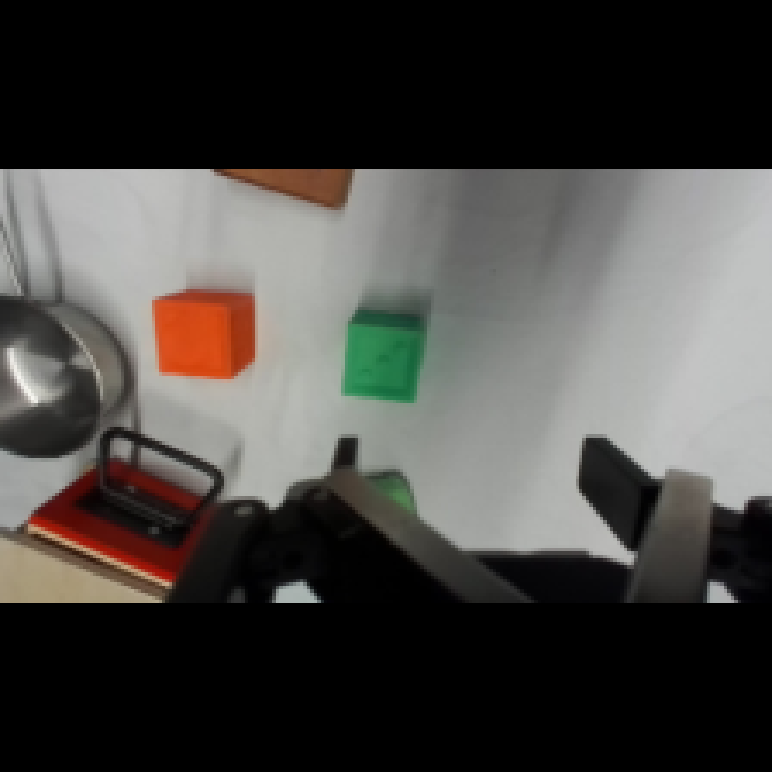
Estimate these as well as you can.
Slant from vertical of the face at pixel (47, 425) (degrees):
41
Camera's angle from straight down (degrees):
18
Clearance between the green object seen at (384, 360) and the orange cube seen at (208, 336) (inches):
3.2
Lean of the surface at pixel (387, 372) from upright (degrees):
88
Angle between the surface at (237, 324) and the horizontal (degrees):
86
